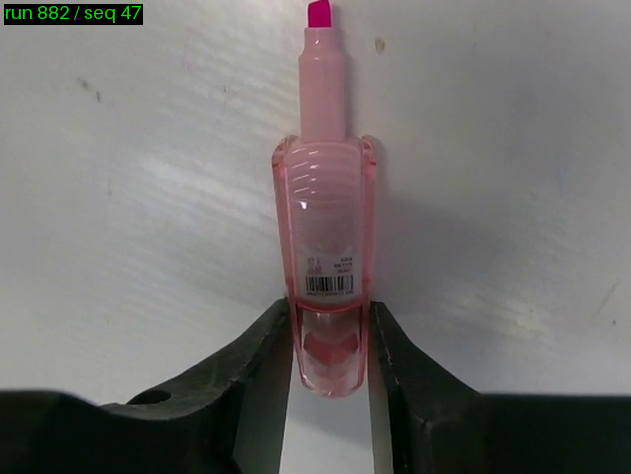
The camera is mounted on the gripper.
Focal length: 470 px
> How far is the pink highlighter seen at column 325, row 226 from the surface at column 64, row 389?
0.124 m.
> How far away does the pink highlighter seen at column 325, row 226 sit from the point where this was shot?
0.122 m.
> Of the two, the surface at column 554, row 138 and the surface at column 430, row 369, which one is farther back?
The surface at column 554, row 138.
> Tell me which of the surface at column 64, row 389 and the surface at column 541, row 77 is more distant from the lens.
The surface at column 64, row 389.
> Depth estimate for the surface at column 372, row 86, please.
0.120 m.
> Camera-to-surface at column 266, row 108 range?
0.125 m.
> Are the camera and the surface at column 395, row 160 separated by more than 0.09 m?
Yes.
